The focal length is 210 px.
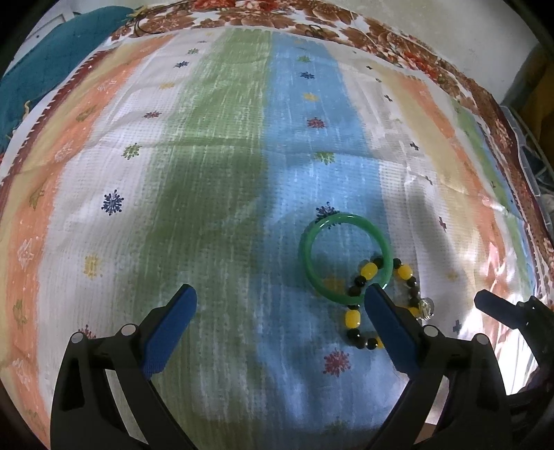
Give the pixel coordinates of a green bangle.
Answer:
(305, 258)

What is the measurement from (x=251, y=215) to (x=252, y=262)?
0.117ft

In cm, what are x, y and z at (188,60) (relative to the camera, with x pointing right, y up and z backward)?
(-14.2, 25.8, -22.7)

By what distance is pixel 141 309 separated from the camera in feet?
0.37

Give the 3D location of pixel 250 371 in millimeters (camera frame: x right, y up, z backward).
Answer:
(-20, -92, -115)

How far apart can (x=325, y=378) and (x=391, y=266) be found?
100mm

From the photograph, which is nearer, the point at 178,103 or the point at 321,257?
the point at 321,257

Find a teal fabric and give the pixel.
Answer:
(52, 52)

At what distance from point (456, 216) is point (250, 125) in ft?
0.87

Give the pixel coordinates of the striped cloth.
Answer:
(215,215)

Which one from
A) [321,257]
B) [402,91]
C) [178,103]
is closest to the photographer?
[321,257]

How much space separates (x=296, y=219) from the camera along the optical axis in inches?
6.48

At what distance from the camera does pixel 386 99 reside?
27.0 cm

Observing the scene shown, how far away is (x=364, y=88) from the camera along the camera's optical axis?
0.27m

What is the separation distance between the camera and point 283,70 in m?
0.25

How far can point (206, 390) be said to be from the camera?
3.99 inches

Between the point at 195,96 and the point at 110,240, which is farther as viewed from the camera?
the point at 195,96

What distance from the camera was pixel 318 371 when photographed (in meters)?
0.12

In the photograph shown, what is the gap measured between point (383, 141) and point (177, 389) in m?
0.31

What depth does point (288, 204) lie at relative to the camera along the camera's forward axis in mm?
167
